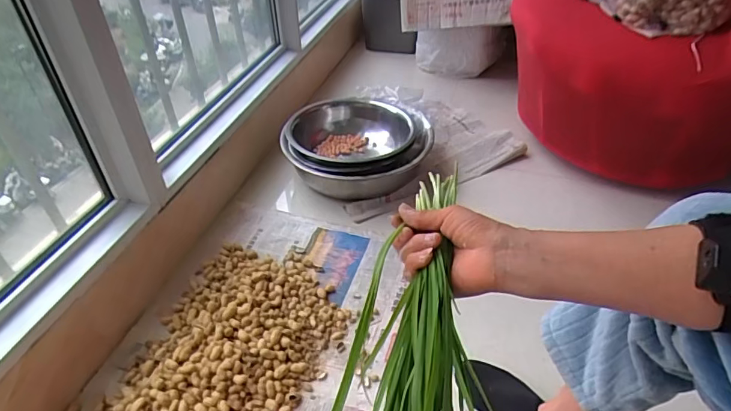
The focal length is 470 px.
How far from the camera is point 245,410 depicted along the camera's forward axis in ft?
2.461

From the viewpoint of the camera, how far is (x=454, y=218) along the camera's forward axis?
402mm

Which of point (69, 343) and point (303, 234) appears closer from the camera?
point (69, 343)

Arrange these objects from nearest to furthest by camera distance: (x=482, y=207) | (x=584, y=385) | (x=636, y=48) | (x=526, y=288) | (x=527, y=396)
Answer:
1. (x=526, y=288)
2. (x=584, y=385)
3. (x=527, y=396)
4. (x=636, y=48)
5. (x=482, y=207)

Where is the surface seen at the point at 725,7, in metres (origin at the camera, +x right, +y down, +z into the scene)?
(0.695, -0.383, 0.905)

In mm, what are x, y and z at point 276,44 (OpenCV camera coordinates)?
(-266, -484, 1409)

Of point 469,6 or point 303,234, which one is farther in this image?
point 469,6

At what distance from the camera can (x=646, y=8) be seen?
3.134 ft

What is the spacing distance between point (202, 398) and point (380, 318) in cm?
33.9

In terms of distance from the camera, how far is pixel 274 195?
1626mm

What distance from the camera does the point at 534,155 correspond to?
4.256ft

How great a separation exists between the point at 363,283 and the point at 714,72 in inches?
31.47

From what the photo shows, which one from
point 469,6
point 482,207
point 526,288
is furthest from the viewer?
point 469,6

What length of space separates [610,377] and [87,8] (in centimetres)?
84.9

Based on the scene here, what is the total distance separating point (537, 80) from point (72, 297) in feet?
3.608

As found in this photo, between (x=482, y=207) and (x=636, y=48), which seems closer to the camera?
(x=636, y=48)

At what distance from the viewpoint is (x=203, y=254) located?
1041 mm

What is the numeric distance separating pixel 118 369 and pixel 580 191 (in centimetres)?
112.8

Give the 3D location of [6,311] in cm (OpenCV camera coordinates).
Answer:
(-58.4, 17.2, 76.7)

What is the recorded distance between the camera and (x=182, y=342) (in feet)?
2.678

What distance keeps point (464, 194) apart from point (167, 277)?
0.740 m

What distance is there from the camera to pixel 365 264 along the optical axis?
101.1 cm

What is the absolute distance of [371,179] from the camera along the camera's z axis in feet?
3.480
